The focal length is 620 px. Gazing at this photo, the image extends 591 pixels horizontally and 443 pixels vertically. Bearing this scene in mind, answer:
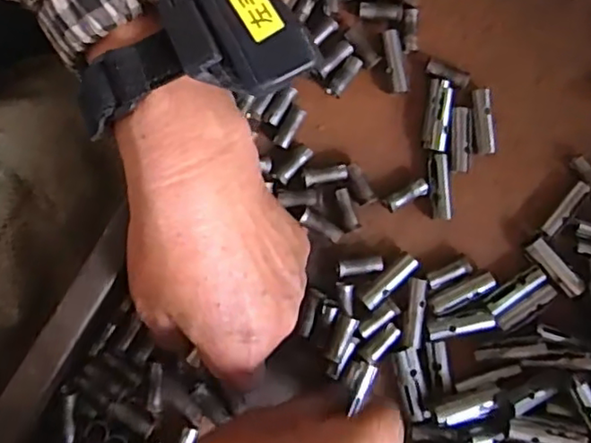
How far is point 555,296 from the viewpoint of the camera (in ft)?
1.170

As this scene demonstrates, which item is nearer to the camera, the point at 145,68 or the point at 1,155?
the point at 145,68

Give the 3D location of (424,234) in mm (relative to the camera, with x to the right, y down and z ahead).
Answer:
(72, 6, 360)

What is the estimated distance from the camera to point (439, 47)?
354 mm

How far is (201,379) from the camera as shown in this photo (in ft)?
1.131

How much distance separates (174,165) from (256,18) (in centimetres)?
6.5

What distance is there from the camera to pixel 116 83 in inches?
9.06

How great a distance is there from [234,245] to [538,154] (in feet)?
0.665

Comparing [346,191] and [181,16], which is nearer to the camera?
[181,16]

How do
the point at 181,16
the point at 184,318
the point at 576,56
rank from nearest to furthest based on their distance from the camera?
the point at 181,16 → the point at 184,318 → the point at 576,56

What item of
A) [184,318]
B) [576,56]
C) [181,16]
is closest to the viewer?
[181,16]

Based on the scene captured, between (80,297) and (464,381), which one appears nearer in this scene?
(80,297)

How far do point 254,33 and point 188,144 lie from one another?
51 millimetres

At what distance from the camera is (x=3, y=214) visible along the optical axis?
0.330 m

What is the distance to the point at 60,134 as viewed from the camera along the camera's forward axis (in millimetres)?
338

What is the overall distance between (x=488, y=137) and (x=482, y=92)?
26 millimetres

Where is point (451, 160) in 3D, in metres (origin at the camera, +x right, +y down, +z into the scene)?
(0.087, -0.035, 0.351)

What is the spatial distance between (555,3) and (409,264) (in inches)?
7.01

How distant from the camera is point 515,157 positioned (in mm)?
363

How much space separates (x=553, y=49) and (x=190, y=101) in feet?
0.769

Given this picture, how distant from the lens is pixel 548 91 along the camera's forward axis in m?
0.364

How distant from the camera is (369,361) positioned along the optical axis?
1.140ft

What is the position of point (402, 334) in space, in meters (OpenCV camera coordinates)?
(0.056, 0.058, 0.349)
